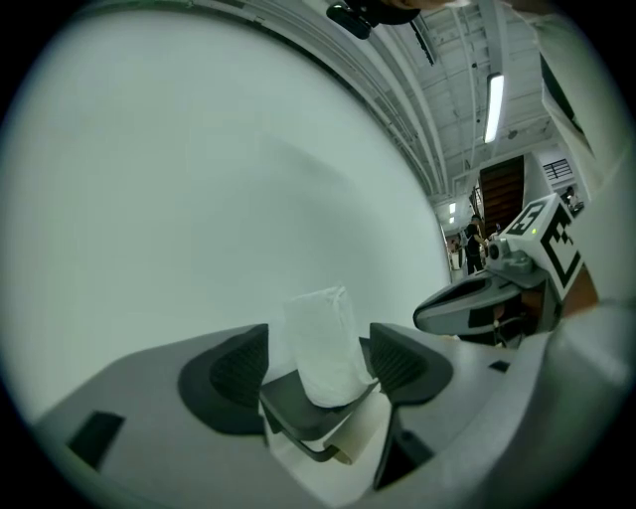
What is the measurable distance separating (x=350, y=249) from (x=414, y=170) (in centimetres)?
273.1

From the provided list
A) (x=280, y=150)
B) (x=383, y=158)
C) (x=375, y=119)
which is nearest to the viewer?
(x=280, y=150)

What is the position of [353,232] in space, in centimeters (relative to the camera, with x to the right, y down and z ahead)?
(7.8, -4.9, 33.7)

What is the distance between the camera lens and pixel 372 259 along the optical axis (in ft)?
1.21

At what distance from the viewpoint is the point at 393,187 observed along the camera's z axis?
0.74 metres

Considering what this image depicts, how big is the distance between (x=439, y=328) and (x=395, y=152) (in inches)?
66.69

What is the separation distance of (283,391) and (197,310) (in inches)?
4.79

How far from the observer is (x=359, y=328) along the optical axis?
0.27m

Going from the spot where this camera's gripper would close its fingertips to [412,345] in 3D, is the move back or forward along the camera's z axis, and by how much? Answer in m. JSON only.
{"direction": "back", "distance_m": 0.061}

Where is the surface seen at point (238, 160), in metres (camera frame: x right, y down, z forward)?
(-0.118, -0.137, 0.185)

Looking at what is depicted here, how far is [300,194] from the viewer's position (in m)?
0.25

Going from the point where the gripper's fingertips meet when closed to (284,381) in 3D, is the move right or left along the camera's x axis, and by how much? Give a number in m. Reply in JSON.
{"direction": "left", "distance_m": 0.047}

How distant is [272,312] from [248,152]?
0.24 metres

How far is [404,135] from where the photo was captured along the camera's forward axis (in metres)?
1.33

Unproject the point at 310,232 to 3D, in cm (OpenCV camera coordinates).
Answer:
(-1.4, -3.5, 24.8)

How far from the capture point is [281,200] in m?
0.22

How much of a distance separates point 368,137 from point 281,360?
1026mm

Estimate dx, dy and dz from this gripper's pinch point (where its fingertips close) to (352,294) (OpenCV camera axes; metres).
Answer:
(0.057, 0.027, 0.172)

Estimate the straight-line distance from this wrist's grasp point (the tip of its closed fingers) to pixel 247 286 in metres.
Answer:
0.10

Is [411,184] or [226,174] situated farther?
[411,184]

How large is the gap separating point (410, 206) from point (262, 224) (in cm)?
115.1

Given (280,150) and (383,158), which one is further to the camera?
(383,158)

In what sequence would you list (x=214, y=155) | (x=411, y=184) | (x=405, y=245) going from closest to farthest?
(x=214, y=155) < (x=405, y=245) < (x=411, y=184)

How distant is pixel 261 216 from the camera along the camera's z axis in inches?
7.64

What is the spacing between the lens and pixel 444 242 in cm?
341.8

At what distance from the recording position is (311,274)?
228mm

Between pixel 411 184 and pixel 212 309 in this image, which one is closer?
pixel 212 309
